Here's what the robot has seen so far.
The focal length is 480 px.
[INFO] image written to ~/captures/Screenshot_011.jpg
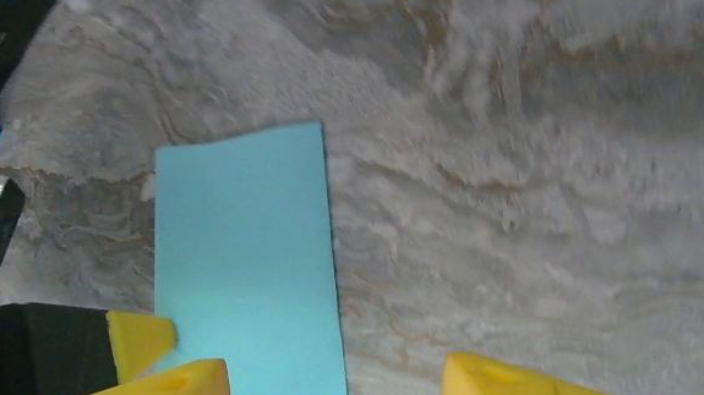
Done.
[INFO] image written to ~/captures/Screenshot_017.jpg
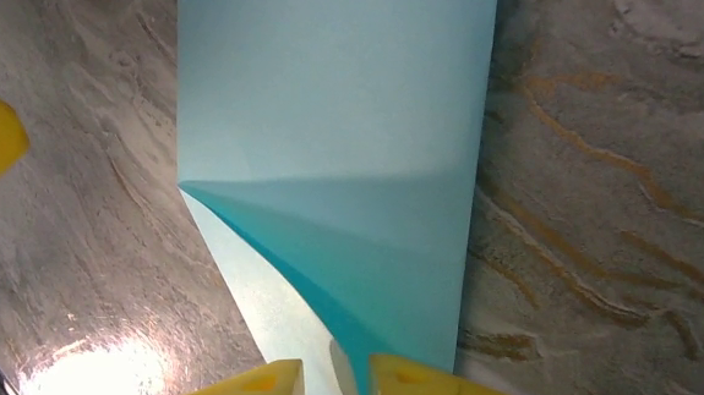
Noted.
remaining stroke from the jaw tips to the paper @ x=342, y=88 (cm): 4
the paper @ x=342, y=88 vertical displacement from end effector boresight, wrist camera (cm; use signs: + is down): -5
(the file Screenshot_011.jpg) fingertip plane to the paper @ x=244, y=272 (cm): 15
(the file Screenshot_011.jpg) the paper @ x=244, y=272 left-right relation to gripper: left
